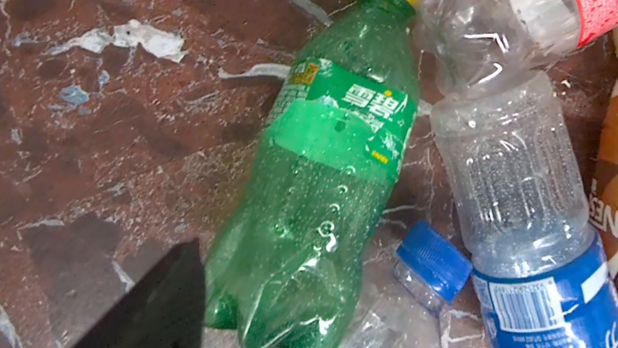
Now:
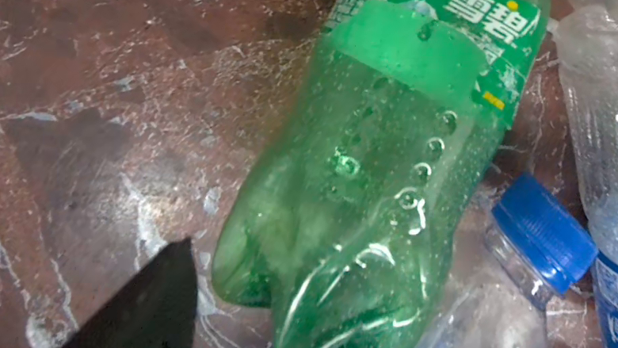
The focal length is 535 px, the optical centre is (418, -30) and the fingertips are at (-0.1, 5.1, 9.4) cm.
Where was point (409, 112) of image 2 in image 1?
[323, 173]
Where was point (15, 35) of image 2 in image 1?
[34, 161]
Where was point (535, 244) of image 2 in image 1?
[425, 265]
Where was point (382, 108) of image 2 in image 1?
[305, 173]
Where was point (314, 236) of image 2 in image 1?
[264, 267]
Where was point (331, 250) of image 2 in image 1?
[276, 268]
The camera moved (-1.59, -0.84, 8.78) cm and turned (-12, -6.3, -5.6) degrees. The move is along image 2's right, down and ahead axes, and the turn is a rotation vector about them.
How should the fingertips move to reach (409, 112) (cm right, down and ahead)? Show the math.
Match in image 1: (323, 173)
Lens distortion: small, but non-square pixels can throw off triangulation
Depth ≈ 13.6 cm
Right of the camera ≈ -0.2 cm
Down from the camera ≈ 3.4 cm
From the fingertips = (right, down, depth) − fingertips = (-0.2, 3.4, 13.6) − (-0.1, 5.1, 9.4) = (-0.1, -1.7, 4.2) cm
Between the fingers? no
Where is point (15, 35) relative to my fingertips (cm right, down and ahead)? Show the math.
Match in image 1: (34, 161)
Lens distortion: small
Without the rotation = (34, 161) rotated by (12, 6.3, 5.6) degrees = (121, 3)
Parallax in x = 121 − 15 = 106 px
Pixels from centre = 121 − 418 = -297 px
Depth = (focal length × move right − pixels from centre × move ahead) / parallax = (535 × (-1.59) − (-297) × 8.78) / 106 = (-850.65 − (-2607.66)) / 106 = 1757.01 / 106 = 16.6 cm
Right of the camera ≈ -12.6 cm
Down from the camera ≈ 1.9 cm
From the fingertips = (right, down, depth) − fingertips = (-12.6, 1.9, 16.6) − (-0.1, 5.1, 9.4) = (-12.5, -3.2, 7.2) cm
Between the fingers? no
